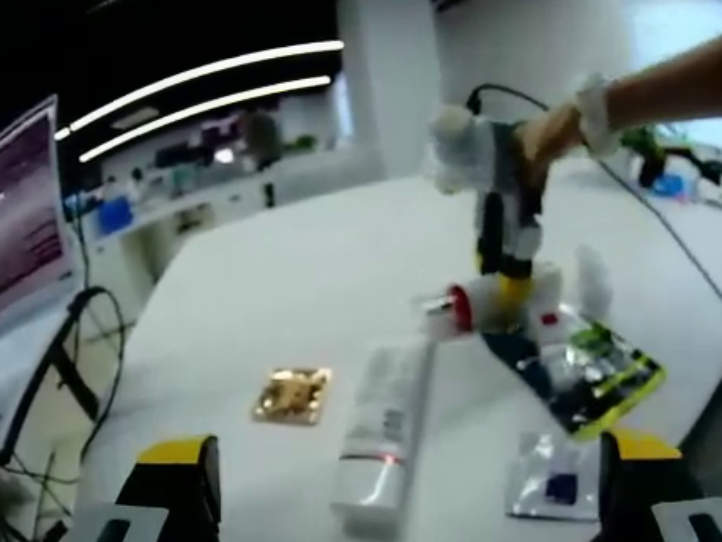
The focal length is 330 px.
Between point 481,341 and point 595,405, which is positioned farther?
point 481,341

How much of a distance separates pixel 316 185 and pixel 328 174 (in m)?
0.066

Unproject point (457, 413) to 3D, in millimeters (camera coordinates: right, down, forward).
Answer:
(71, 106, 225)

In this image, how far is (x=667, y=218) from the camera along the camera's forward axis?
0.506m

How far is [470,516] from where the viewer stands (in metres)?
0.149

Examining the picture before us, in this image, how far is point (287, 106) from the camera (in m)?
4.854

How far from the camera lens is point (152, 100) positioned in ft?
12.796

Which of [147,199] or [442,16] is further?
[147,199]

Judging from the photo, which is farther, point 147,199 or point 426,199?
point 147,199

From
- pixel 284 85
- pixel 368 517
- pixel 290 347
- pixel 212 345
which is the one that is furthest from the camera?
pixel 284 85

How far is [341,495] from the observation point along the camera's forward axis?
155mm

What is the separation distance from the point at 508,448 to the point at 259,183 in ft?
7.600

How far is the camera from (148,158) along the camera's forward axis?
424.8 cm

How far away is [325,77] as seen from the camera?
4.691 metres

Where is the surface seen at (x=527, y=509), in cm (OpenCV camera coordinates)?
(9.3, 13.8, 14.0)

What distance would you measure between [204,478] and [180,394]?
0.908 ft

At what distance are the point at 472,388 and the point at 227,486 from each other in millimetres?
206

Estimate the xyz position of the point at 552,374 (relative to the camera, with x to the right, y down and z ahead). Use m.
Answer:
(0.138, 0.074, 0.207)

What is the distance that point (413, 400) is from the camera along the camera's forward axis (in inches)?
8.79

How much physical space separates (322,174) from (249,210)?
114.7cm

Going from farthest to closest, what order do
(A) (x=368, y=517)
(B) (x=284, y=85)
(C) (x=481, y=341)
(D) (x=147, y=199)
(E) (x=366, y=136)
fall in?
(B) (x=284, y=85)
(D) (x=147, y=199)
(E) (x=366, y=136)
(C) (x=481, y=341)
(A) (x=368, y=517)

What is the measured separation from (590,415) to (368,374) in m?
0.178

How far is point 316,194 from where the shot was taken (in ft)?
4.259
